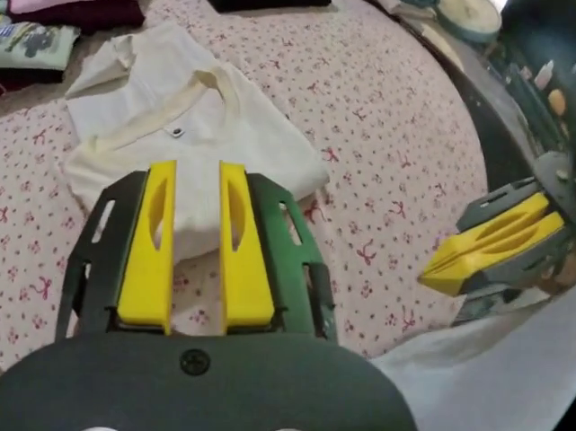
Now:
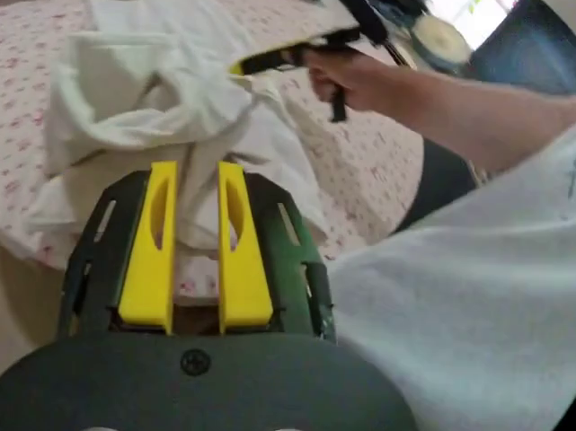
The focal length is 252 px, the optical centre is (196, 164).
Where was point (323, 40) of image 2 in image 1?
moved
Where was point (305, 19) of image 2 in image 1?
[323, 40]
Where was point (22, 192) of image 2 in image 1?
hidden
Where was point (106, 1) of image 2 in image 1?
[86, 101]
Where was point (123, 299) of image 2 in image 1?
on the gripper
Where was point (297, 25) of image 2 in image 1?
[316, 54]
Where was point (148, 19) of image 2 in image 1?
[139, 109]
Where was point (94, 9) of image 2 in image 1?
[75, 117]
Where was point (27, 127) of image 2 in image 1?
[35, 300]
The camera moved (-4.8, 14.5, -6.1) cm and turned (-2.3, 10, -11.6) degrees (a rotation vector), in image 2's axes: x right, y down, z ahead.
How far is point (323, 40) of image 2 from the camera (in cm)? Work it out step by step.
Match in image 1: it moved, so can't triangulate
Estimated depth ≈ 25.7 cm
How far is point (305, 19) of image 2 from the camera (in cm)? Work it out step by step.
Match in image 1: (323, 40)
Lens distortion: too large to triangulate
Estimated depth ≈ 56.8 cm
